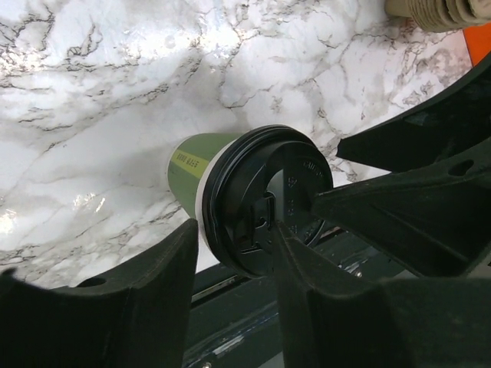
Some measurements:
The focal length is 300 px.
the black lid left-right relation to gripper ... Right
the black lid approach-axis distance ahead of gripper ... 0.9 inches
